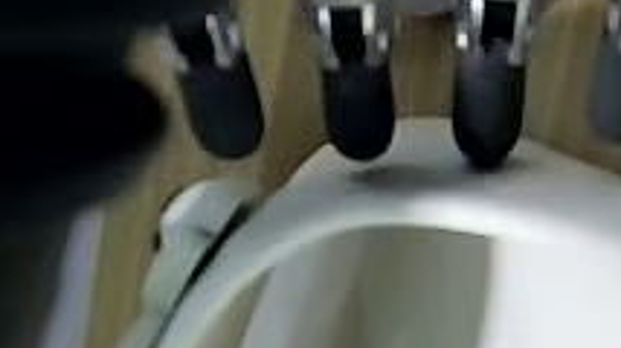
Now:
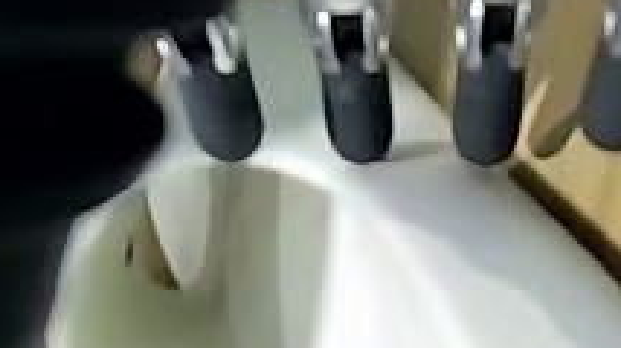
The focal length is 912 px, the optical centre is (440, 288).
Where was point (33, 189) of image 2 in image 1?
on the gripper
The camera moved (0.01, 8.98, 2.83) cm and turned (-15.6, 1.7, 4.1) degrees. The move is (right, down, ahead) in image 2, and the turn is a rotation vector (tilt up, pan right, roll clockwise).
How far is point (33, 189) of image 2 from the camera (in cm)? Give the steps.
In image 1: it moves with the camera, so can't triangulate
Depth: about 5.7 cm
